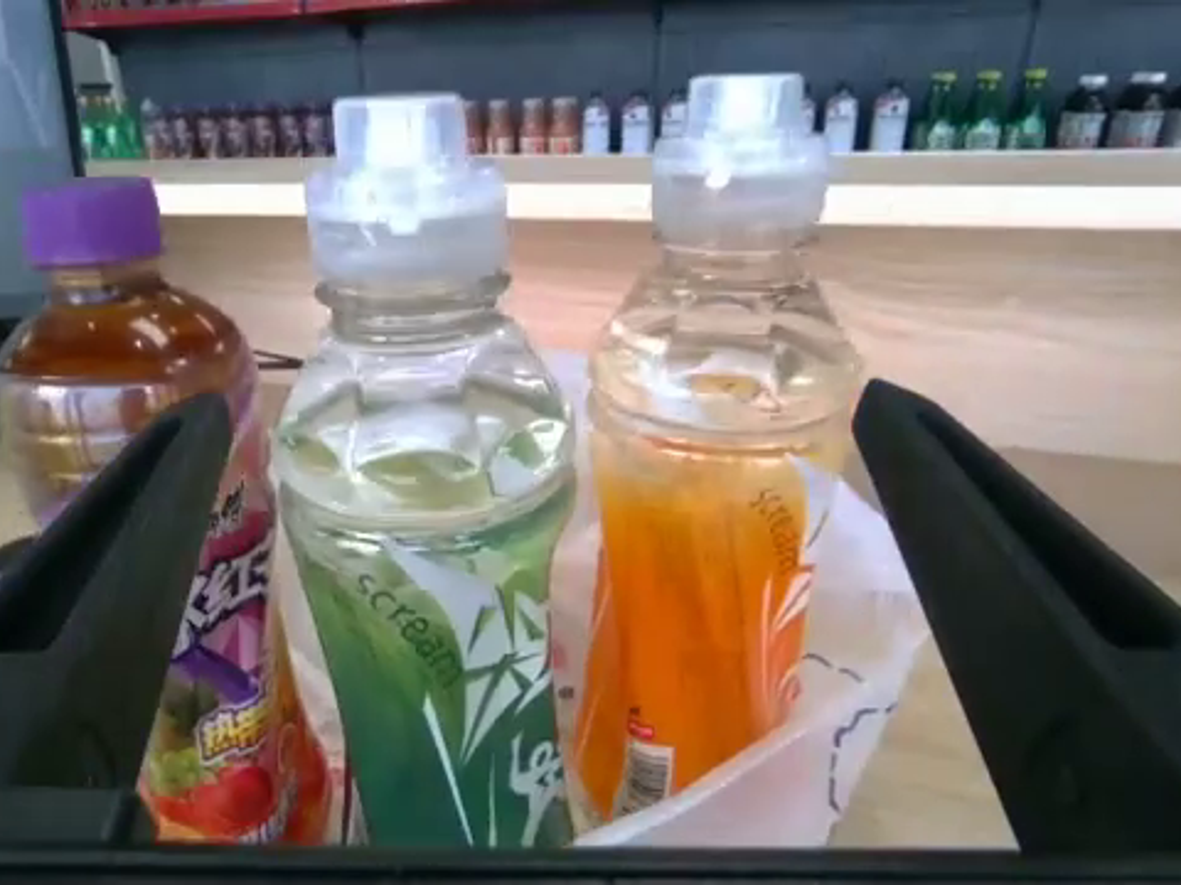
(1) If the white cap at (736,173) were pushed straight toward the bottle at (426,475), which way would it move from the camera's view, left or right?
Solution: left
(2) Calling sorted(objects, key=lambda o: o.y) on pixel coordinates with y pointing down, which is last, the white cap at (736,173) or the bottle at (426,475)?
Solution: the bottle
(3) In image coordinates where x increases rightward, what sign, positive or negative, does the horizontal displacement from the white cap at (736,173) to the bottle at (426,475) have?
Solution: negative
